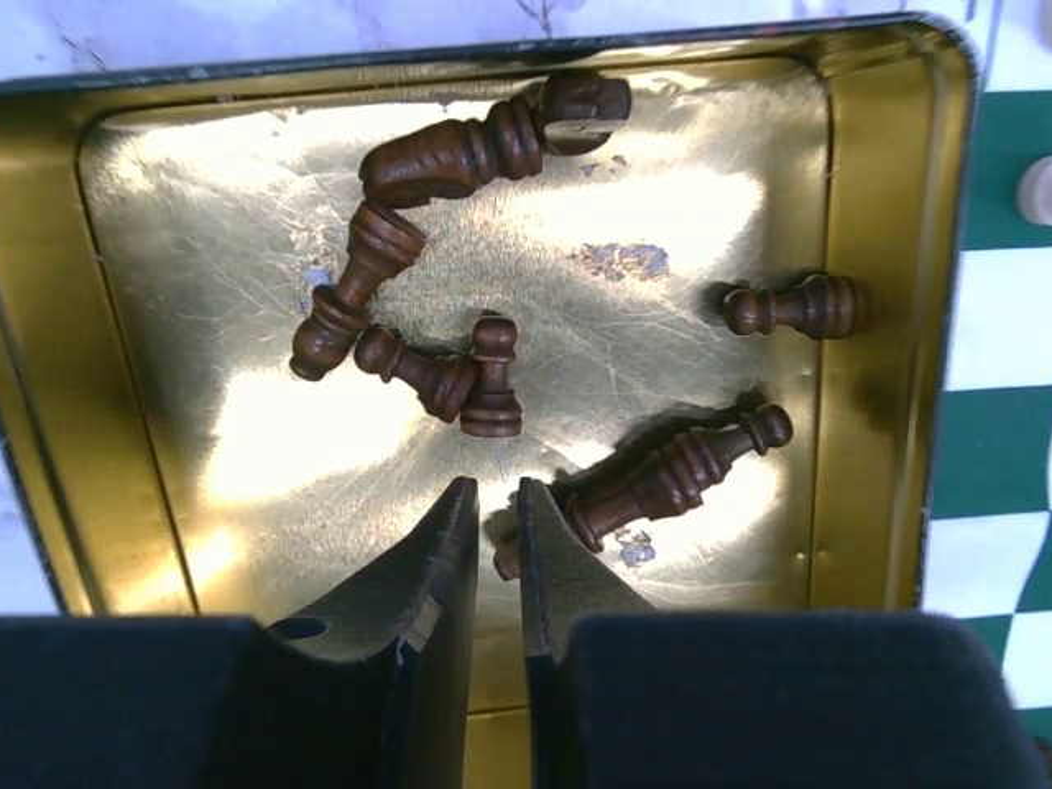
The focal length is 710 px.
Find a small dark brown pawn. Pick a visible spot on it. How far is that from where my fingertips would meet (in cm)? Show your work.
Where the fingertips would meet: at (497, 493), depth ≈ 14.9 cm
Small dark brown pawn: at (489, 419), depth ≈ 16.6 cm
Forward = object depth − fingertip depth = 16.6 − 14.9 = 1.7 cm
Right of the fingertips ≈ -0.3 cm
Down from the fingertips ≈ -1.5 cm
Distance = √(forward² + right² + down²) = √(1.7² + (-0.3)² + (-1.5)²) = 2.3 cm
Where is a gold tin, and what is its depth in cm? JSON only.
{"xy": [140, 196], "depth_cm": 15.7}
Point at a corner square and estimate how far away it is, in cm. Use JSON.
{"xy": [998, 419], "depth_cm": 19.3}
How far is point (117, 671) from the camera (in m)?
0.032
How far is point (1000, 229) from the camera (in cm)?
17.7
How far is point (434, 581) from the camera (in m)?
0.091
